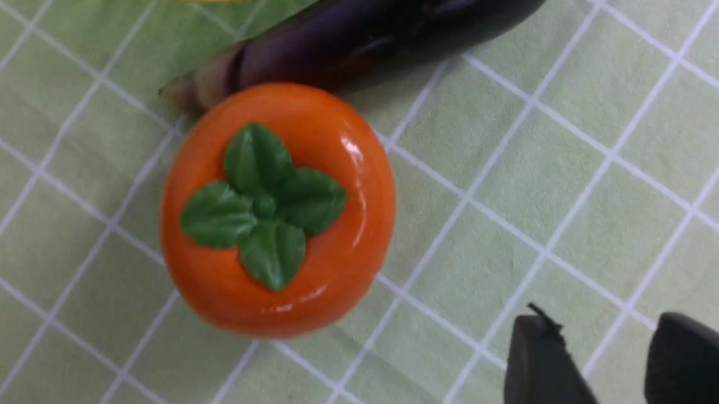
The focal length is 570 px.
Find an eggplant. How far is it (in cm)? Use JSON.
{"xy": [374, 46], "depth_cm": 20.6}
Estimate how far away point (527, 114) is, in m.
0.243
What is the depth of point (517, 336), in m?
0.108
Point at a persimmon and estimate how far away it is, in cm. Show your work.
Pixel: (326, 136)
Edges: (255, 336), (301, 86)
Size in the image = sqrt((301 - 255)^2 + (336 - 86)^2) = 254 px
Actual size ≈ 8.1 cm
Depth = focal length * actual size / size in the image = 570 * 8.1 / 254 = 18.2 cm
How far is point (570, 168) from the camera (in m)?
0.241
